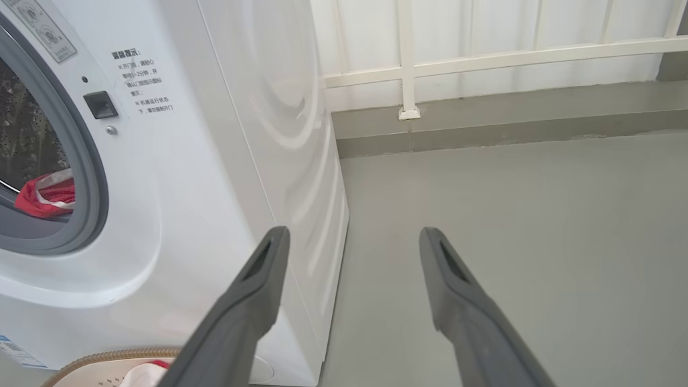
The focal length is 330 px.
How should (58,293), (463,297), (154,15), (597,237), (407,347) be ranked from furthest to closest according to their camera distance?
(597,237), (407,347), (58,293), (154,15), (463,297)

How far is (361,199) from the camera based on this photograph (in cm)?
86.3

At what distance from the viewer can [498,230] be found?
700 mm

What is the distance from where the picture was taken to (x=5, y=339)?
51.5 cm

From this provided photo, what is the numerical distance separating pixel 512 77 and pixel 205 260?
3.638ft

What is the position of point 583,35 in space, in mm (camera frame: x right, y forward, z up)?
(706, 924, 466)

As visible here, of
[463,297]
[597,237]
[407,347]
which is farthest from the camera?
[597,237]

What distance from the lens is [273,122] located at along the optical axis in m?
0.367

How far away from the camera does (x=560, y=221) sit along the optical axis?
2.257 ft

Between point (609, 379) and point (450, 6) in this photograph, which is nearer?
point (609, 379)

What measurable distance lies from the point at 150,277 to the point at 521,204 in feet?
2.429

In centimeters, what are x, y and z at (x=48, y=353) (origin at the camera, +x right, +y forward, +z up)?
(-48.5, 52.2, -26.4)

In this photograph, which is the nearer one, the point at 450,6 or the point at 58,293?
the point at 58,293

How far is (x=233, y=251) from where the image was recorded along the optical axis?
0.321m

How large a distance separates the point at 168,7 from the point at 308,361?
1.417ft

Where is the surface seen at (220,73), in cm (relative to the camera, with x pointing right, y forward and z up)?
(-10.2, 26.6, 9.9)

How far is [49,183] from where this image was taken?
0.446m

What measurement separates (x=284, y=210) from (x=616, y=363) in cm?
51.2

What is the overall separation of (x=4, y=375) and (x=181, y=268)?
61.6cm

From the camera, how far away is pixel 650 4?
0.857m

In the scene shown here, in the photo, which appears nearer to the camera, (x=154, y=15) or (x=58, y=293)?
(x=154, y=15)

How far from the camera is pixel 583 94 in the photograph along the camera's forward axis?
1.000 meters

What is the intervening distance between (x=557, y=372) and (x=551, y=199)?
1.355 ft
